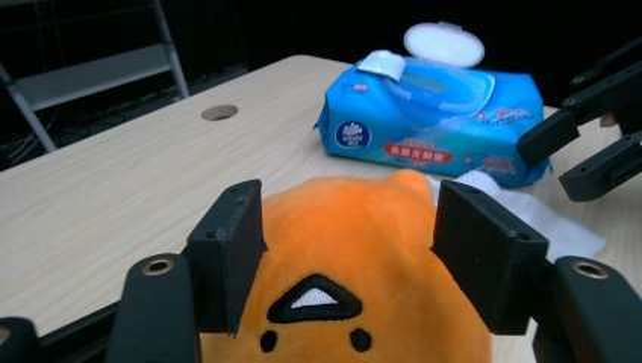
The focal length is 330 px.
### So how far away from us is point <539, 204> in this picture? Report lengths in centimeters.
Estimated at 24.0 cm.

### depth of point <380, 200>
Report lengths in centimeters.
It's 13.9 cm away.

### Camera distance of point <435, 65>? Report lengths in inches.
Approximately 13.5 in.

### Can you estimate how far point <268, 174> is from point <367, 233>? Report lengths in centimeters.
Around 22.1 cm, point to point.

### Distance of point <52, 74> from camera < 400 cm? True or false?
true

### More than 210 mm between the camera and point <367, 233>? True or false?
false

